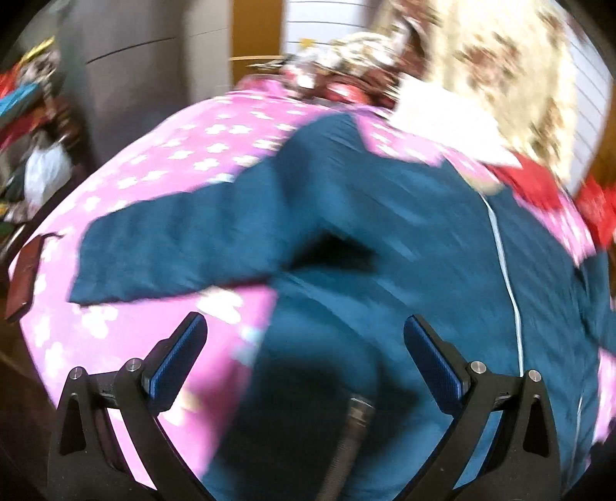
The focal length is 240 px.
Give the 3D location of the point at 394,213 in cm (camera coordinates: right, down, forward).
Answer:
(11.2, -4.9, 28.1)

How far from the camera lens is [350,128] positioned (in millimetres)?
237

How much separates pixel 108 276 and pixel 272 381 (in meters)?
0.198

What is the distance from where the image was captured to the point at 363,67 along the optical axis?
2.162 feet

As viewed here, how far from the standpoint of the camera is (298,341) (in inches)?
6.45

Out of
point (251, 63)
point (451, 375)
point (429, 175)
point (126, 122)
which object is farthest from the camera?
point (251, 63)

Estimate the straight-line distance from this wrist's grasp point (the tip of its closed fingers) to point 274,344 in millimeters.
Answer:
49

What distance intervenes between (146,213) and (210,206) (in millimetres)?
88

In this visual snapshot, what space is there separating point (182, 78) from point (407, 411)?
1.867 m

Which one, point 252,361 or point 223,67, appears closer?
point 252,361

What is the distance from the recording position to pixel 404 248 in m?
0.246

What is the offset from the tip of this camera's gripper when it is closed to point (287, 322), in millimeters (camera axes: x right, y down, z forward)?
(-13, 18, 42)

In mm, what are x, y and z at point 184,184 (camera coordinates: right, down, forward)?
(-187, -105, 326)

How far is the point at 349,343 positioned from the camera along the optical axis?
0.167 meters

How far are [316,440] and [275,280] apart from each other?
131 millimetres

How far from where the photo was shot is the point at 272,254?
191 millimetres

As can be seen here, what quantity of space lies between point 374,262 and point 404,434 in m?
0.160

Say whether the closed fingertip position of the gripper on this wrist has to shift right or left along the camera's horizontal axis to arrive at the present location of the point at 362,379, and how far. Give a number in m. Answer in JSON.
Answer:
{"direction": "right", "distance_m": 0.042}

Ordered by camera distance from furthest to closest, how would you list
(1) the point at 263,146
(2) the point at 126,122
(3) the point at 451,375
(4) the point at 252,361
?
(2) the point at 126,122
(1) the point at 263,146
(4) the point at 252,361
(3) the point at 451,375

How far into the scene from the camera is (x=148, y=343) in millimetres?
169

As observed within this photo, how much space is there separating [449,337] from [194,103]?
5.918 ft

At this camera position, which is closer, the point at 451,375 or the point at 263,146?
the point at 451,375

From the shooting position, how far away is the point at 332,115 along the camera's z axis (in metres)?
0.252

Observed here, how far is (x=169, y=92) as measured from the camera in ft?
3.010

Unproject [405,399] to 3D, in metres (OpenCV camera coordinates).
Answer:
(0.074, 0.108, 0.138)

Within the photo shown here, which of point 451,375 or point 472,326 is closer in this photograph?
point 451,375

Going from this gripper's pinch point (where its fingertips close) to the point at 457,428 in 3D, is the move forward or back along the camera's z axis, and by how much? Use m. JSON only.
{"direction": "back", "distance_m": 0.091}
